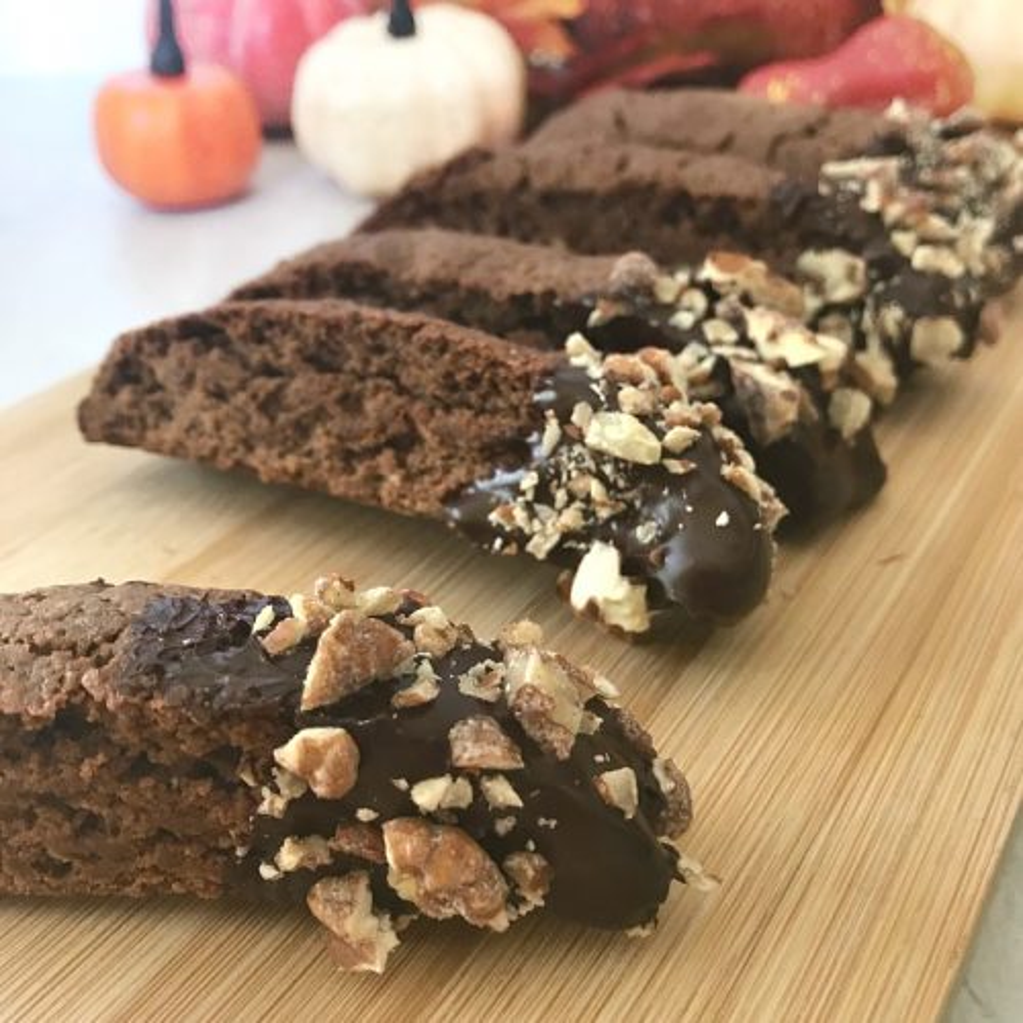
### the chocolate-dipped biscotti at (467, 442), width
0.03 m

